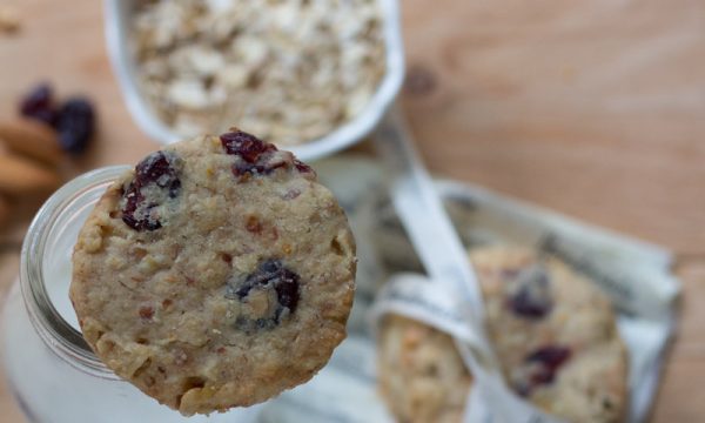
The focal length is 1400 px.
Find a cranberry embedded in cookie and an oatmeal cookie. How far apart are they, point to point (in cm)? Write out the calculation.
Cranberry embedded in cookie: pixel (149, 192), depth ≈ 28.8 cm
Oatmeal cookie: pixel (214, 274), depth ≈ 29.0 cm
Difference in the image plane ≈ 2.1 cm
Depth difference = 29.0 - 28.8 = 0.2 cm
Total distance = √(difference in the image plane² + depth difference²) = √(2.1² + 0.2²) = 2.1 cm
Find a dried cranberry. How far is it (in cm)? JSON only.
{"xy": [255, 155], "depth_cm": 29.2}
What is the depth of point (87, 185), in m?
0.319
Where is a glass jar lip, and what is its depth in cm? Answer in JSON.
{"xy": [37, 281], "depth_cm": 30.6}
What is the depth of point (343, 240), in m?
0.290
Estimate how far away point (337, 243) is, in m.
0.292
